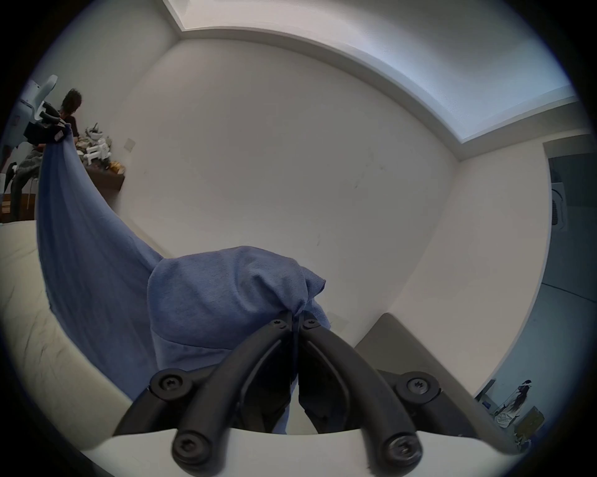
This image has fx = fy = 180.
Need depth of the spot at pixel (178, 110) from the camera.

Approximately 36.0 inches.

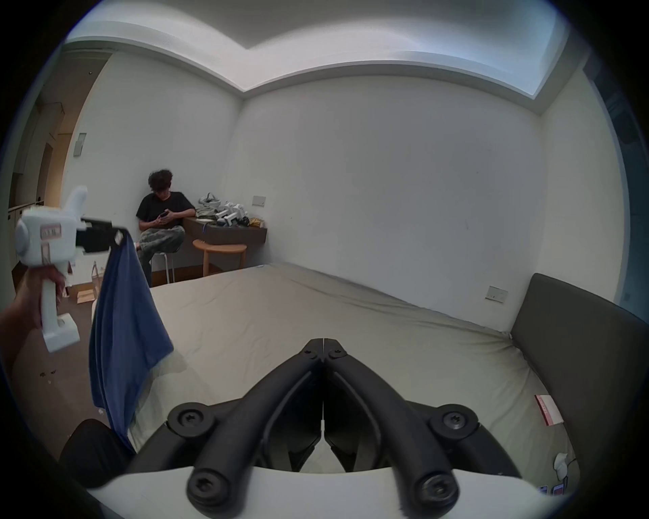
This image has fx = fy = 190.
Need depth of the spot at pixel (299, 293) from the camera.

Approximately 44.0 inches.

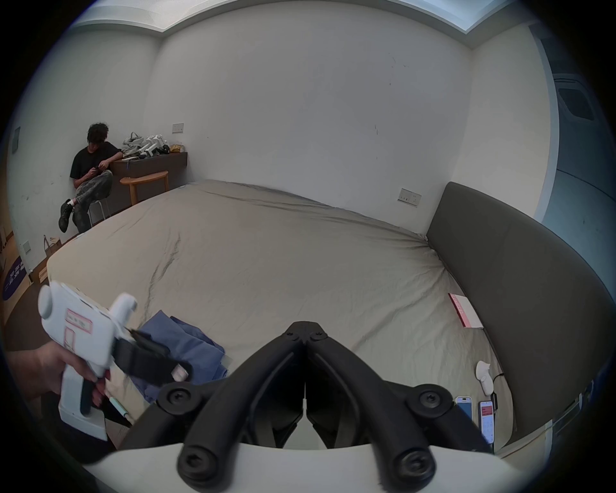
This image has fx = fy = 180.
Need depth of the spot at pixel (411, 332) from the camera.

Approximately 18.8 inches.

